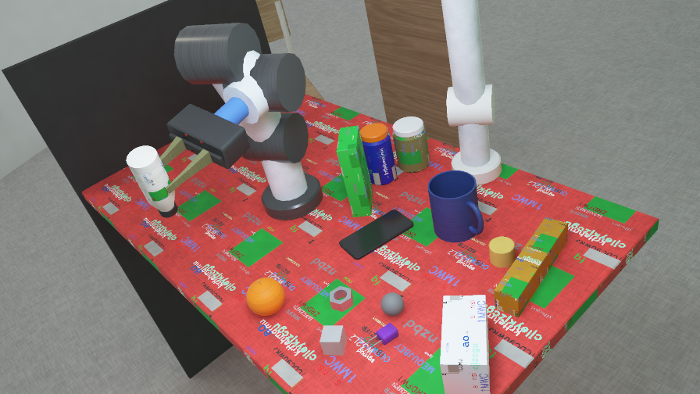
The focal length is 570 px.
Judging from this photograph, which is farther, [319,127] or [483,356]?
[319,127]

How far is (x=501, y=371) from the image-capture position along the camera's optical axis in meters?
0.85

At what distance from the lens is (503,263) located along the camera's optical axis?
1002mm

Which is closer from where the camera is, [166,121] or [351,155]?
[351,155]

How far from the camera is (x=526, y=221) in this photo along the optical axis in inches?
43.02

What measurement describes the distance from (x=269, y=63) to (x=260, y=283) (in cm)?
38.4

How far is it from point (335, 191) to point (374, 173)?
0.10m

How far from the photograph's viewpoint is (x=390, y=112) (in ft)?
9.02

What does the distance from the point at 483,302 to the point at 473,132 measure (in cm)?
41.4

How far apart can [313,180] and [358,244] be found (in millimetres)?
233

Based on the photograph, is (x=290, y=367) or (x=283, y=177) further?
(x=283, y=177)

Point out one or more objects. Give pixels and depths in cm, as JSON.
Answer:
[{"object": "cube", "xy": [333, 340], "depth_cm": 91.4}, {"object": "ball", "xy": [392, 304], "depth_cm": 94.8}, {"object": "box", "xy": [465, 345], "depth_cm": 81.0}]

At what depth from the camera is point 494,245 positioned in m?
1.01

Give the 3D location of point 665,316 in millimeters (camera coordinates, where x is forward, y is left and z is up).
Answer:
(1832, -1015, -384)

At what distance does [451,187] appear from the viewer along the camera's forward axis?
1.11 meters

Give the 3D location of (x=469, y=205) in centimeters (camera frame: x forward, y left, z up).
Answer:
(102.4, -21.6, -1.5)

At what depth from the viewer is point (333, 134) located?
1507mm

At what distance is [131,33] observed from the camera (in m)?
1.48
